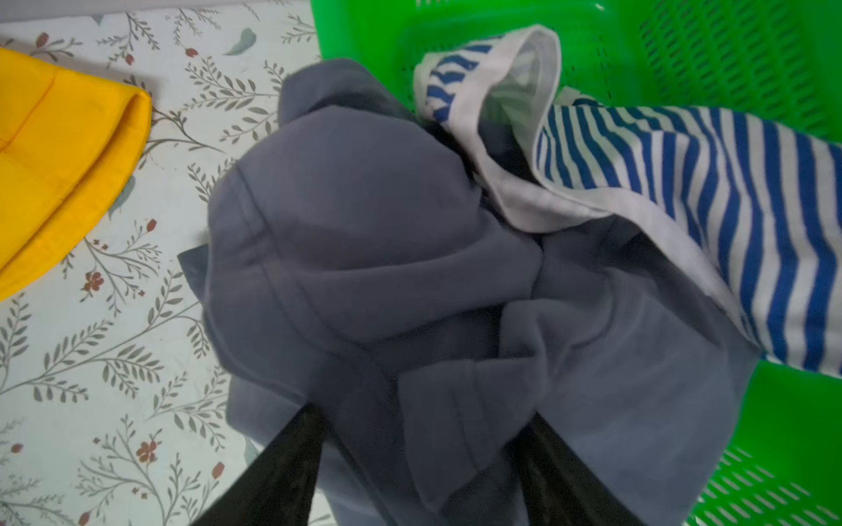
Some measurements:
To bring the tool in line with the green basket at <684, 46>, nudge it right.
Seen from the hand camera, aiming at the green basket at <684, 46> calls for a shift up.
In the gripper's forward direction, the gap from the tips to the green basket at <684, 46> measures 7.2in.
